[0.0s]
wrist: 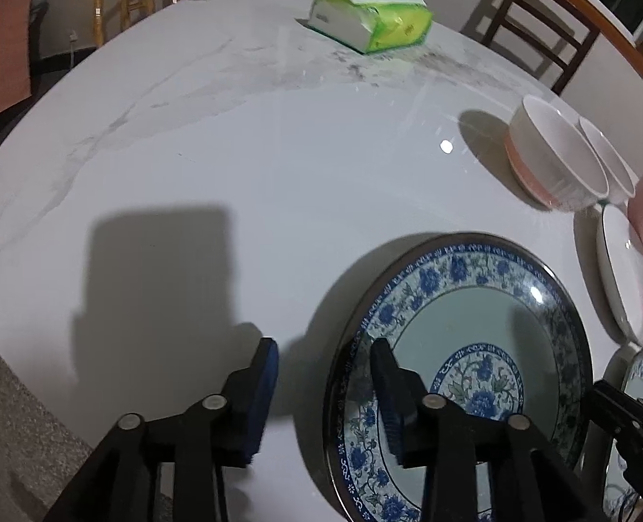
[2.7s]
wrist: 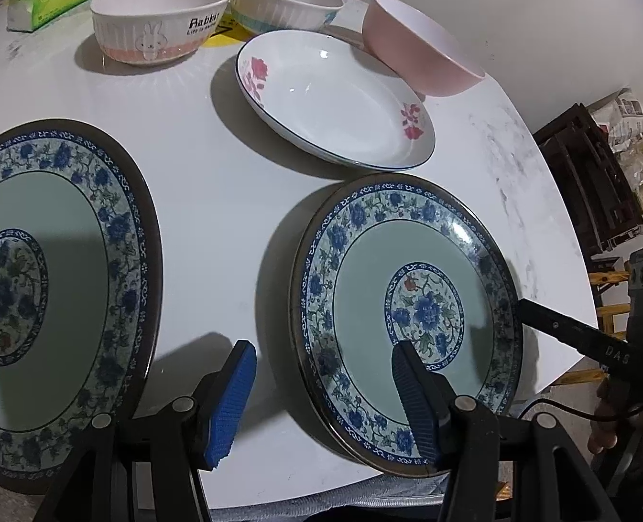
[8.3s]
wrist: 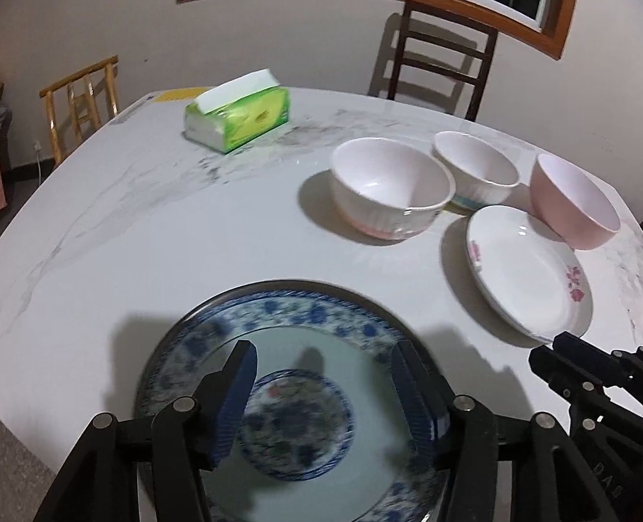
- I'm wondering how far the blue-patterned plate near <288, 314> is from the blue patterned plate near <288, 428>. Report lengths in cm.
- Around 7.8 cm, point to point.
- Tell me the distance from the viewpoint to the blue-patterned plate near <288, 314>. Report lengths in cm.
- The camera is 20.2 cm from the blue-patterned plate near <288, 314>.
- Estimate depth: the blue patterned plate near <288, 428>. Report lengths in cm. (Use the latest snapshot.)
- Depth: 16.2 cm.
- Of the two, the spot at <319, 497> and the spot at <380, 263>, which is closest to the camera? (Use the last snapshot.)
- That's the spot at <319, 497>.
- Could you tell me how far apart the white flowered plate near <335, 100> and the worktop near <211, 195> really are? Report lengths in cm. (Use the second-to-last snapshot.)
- Around 14.4 cm, point to point.
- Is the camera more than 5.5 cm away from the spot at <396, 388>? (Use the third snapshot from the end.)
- Yes
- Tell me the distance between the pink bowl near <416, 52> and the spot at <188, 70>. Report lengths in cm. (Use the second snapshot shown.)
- It comes to 19.6 cm.
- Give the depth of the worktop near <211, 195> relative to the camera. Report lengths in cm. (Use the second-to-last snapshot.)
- I'd say 15.6 cm.
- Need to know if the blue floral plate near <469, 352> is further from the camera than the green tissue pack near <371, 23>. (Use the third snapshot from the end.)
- No
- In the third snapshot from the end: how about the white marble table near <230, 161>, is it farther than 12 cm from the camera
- Yes
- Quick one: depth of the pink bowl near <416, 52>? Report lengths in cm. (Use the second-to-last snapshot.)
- Looks like 20.7 cm.
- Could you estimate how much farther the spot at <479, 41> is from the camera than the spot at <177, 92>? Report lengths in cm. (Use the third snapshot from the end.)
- About 52.3 cm further away.
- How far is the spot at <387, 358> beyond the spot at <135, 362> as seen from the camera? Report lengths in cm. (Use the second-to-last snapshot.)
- That's about 6.0 cm.
